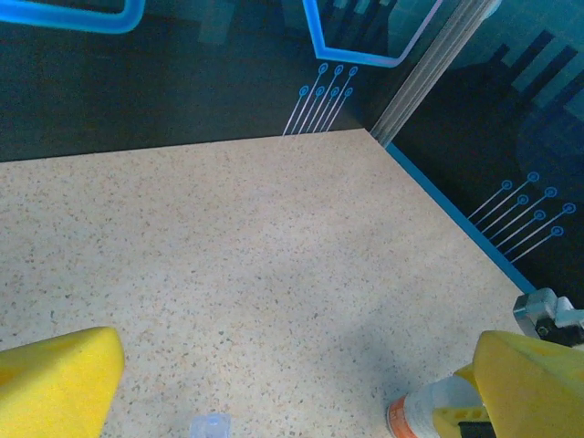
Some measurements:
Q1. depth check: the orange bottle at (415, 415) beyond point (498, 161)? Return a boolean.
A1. false

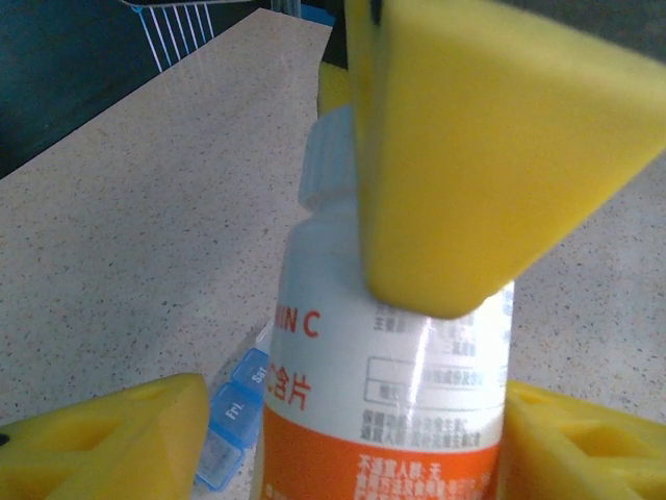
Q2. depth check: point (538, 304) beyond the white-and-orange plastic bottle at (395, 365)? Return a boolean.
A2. true

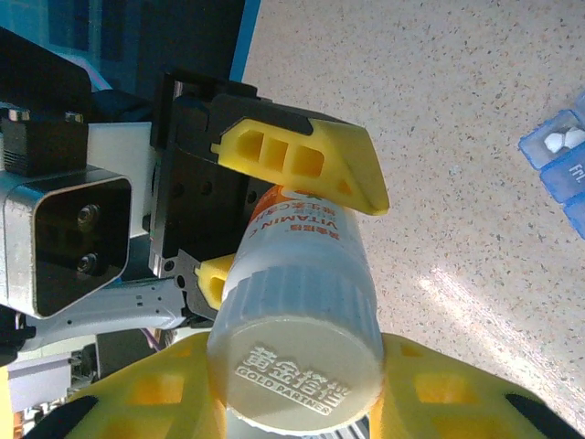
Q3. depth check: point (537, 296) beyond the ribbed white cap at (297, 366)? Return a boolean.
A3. true

